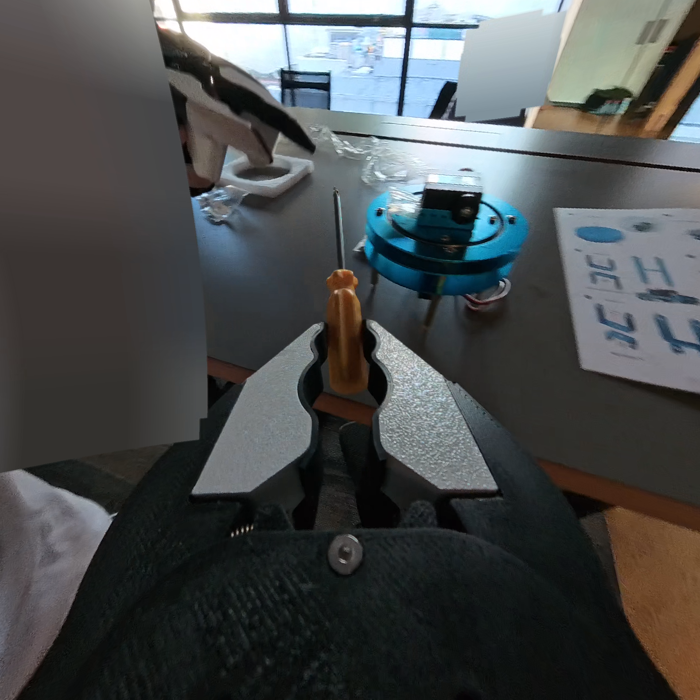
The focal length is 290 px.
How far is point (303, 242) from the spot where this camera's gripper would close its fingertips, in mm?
227

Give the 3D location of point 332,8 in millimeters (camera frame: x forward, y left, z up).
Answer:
(2690, 162, 3130)

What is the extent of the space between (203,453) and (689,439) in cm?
28.4

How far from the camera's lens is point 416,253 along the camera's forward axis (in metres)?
0.20

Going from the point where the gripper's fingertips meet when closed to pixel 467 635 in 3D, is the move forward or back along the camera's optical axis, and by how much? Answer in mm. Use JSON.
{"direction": "back", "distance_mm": 112}

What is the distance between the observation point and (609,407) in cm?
20.5

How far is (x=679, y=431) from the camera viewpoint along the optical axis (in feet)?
0.64

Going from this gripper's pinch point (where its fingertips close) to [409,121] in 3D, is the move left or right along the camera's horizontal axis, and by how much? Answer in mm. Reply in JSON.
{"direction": "right", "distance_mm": 137}

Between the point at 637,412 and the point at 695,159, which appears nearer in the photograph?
the point at 637,412

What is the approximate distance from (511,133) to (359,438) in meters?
0.71

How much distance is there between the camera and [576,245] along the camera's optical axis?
335 mm

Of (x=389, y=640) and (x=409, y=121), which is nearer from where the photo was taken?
(x=389, y=640)

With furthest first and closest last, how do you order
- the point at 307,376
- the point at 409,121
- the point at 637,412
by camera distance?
the point at 409,121 → the point at 637,412 → the point at 307,376

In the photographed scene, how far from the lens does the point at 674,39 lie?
1870mm

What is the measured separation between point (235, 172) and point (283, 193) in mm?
106

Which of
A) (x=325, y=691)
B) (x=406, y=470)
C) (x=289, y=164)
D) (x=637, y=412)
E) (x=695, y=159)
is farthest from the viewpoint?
(x=695, y=159)

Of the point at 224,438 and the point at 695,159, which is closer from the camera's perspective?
the point at 224,438

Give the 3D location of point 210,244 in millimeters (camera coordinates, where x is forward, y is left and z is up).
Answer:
(340, 161, 122)

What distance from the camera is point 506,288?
0.28 meters

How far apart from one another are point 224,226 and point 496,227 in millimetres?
309

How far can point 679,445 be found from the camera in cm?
18.8

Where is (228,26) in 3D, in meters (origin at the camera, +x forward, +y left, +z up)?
(3.019, 1.246, 3.326)

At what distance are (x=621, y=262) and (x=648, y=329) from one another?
0.327 ft

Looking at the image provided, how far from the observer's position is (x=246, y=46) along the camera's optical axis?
3.10m

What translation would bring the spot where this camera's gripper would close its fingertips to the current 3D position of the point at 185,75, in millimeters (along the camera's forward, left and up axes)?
(63, 120, 189)

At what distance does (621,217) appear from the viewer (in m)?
0.36
